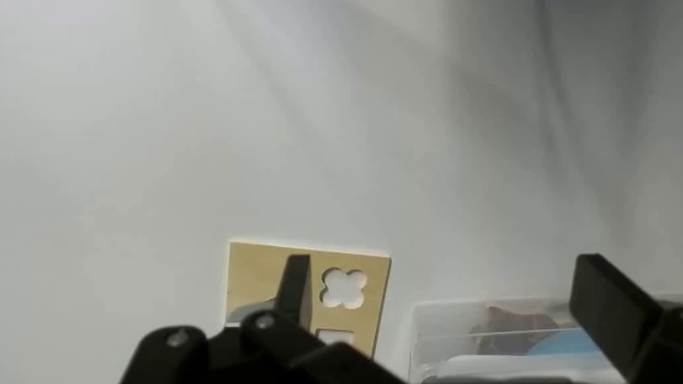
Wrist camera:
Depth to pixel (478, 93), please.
36.4 cm.
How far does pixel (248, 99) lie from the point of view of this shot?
35.9 cm.
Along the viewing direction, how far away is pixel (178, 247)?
39.6 cm.
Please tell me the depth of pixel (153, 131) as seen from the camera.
36.4 cm.
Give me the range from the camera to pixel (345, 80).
35.7 cm.
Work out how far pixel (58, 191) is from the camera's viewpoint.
37.7 cm.
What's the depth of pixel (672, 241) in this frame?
41.3 cm.
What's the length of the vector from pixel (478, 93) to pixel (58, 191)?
32.6 cm.
